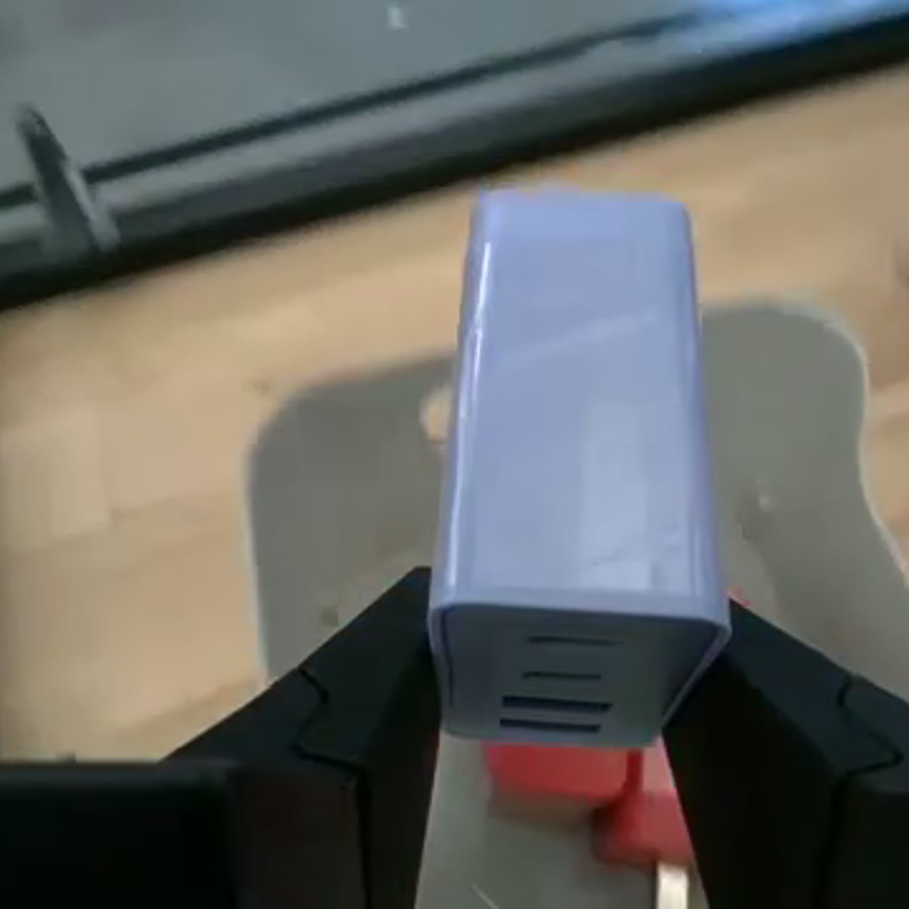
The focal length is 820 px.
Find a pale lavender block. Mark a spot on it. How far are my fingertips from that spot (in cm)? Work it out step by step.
Where the fingertips would meet: pixel (542, 606), depth ≈ 11.0 cm
Pale lavender block: pixel (574, 417), depth ≈ 8.2 cm
Ahead = object depth − fingertip depth = 8.2 − 11.0 = -2.8 cm
Right of the fingertips ≈ 0.1 cm
Down from the fingertips ≈ -2.4 cm
Distance = √(ahead² + right² + down²) = √((-2.8)² + 0.1² + (-2.4)²) = 3.7 cm
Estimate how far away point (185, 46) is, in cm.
182.3
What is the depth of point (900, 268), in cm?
30.4
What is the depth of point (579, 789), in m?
0.168
